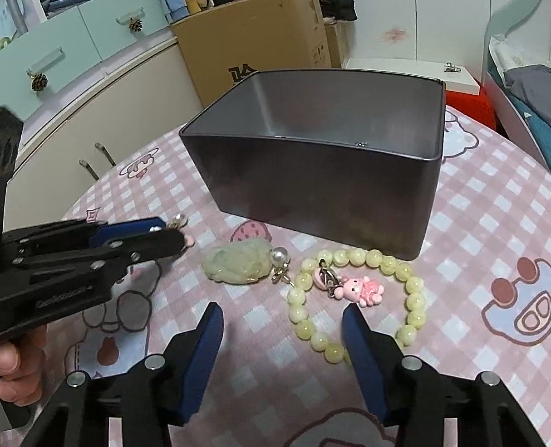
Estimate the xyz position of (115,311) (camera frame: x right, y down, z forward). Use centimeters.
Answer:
(-11.1, 5.9, 16.4)

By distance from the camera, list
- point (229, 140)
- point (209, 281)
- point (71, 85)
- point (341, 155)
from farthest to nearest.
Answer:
point (71, 85), point (209, 281), point (229, 140), point (341, 155)

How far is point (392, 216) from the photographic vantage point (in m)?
0.123

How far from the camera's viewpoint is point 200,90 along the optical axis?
0.939 metres

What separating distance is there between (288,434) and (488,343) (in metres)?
0.104

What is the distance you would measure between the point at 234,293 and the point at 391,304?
0.280ft

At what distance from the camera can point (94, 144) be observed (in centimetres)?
63.1

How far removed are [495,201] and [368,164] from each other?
0.118 metres

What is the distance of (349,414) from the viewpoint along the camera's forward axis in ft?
0.319

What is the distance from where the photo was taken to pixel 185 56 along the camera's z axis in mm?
827

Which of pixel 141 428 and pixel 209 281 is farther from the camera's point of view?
pixel 209 281

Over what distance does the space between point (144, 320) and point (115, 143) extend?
72.7 cm

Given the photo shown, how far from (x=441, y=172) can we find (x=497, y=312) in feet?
0.352

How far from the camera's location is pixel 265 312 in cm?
14.1

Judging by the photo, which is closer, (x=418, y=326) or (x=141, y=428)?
(x=141, y=428)

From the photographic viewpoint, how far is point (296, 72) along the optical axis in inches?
7.21

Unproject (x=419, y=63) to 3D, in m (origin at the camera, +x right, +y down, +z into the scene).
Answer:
(0.703, -0.809, 1.092)

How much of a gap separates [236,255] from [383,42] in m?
1.483

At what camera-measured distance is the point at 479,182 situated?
0.159 metres

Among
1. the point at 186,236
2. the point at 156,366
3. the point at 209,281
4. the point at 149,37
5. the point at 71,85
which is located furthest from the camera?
the point at 149,37

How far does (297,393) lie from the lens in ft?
0.360

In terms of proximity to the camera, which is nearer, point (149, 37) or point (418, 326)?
point (418, 326)

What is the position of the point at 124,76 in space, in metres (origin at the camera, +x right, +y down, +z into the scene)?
(-0.453, -0.448, 0.669)
